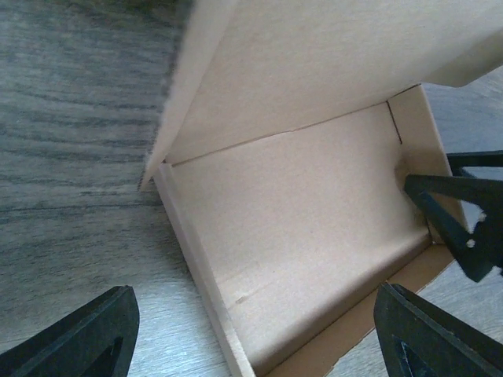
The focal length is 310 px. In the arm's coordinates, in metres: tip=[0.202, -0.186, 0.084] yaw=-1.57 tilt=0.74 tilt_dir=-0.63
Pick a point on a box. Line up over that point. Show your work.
Box: pixel (291, 147)
Going straight down, the gripper lands at: (207, 284)
Gap right in the image ≈ 0.066 m
Gap up in the image ≈ 0.078 m
Image right, in the arm's axes = (cos(yaw), sin(yaw)) = (cos(-1.57), sin(-1.57)) = (0.001, -1.000)
Image up, in the arm's axes = (-sin(yaw), cos(yaw)) = (1.000, 0.001)
Move = gap right * image right + gap up * image up = 0.066 * (0.001, -1.000) + 0.078 * (1.000, 0.001) = (0.078, -0.066) m
Goal = tip + move = (0.202, -0.186) + (0.078, -0.066) = (0.280, -0.252) m
Length of the move = sqrt(0.078^2 + (-0.066)^2) = 0.102 m
Lined up to begin with (within 0.02 m)? 0.102 >= 0.02, so no
